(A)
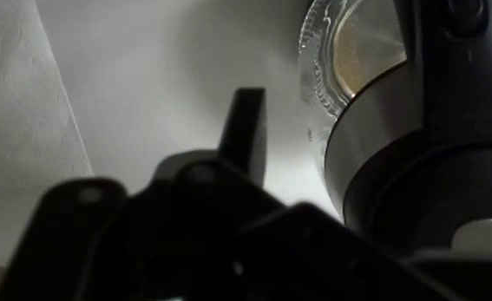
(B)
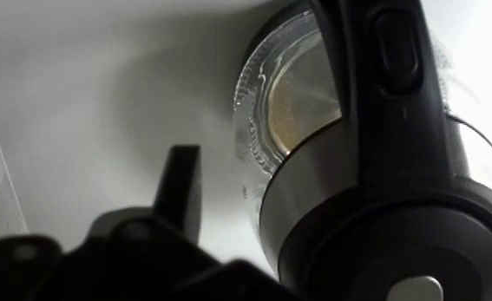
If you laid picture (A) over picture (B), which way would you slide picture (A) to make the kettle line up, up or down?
Down.

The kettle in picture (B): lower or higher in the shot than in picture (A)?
Lower.

